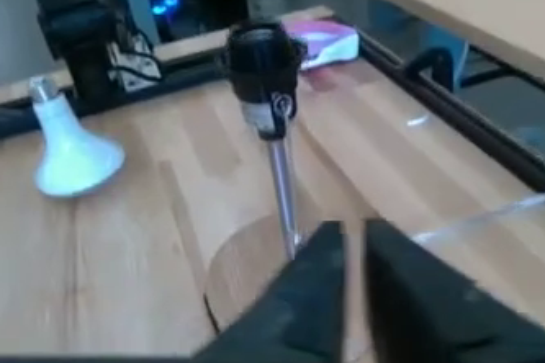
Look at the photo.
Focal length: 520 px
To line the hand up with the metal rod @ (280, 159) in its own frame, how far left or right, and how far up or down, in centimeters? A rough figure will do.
3 cm to the left, then 6 cm down
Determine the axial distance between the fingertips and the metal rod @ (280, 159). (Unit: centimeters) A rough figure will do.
roughly 22 cm
